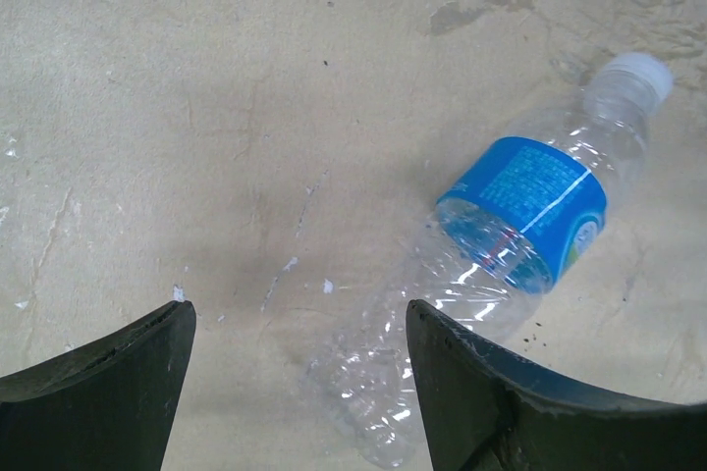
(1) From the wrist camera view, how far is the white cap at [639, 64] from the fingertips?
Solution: Approx. 0.238 metres
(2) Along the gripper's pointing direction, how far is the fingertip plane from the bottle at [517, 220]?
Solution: Approx. 0.035 metres
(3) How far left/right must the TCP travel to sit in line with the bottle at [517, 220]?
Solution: Right 0.085 metres
